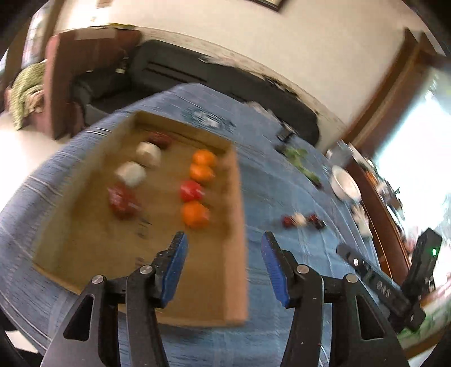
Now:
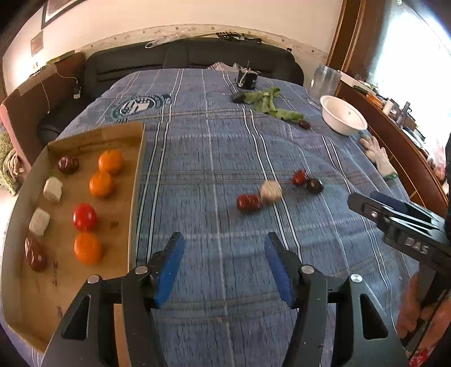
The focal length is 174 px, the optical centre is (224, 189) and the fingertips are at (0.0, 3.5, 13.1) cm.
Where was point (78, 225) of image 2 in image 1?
[190, 196]
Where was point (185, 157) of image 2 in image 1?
[250, 179]
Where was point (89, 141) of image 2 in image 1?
[182, 132]
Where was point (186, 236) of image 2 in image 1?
[255, 228]
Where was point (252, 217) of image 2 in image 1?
[288, 230]
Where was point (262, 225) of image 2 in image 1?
[292, 236]
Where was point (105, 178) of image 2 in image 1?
[207, 170]
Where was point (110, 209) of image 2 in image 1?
[206, 194]
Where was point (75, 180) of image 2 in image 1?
[165, 157]
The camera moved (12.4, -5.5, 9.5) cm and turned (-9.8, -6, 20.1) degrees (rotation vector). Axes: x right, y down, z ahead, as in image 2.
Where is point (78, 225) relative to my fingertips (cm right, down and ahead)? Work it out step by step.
In image 1: (190, 196)
Lens distortion: too large to triangulate
Estimated depth: about 12.7 cm
Right of the camera: about -14.9 cm
Down from the camera: about 3.6 cm
Offset = (right, down, depth) - fingertips = (-14.9, 3.6, 12.7) - (0.0, 3.5, 13.1) = (-14.9, 0.1, -0.4) cm
Would the fingertips close on that exact spot? no
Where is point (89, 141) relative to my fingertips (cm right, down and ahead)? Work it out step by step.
In image 1: (182, 132)
Lens distortion: too large to triangulate
Estimated depth: about 20.4 cm
Right of the camera: about -21.3 cm
Down from the camera: about -7.6 cm
Offset = (right, down, depth) - fingertips = (-21.3, -7.6, 20.4) - (0.0, 3.5, 13.1) = (-21.3, -11.1, 7.3) cm
Would the fingertips close on that exact spot? no
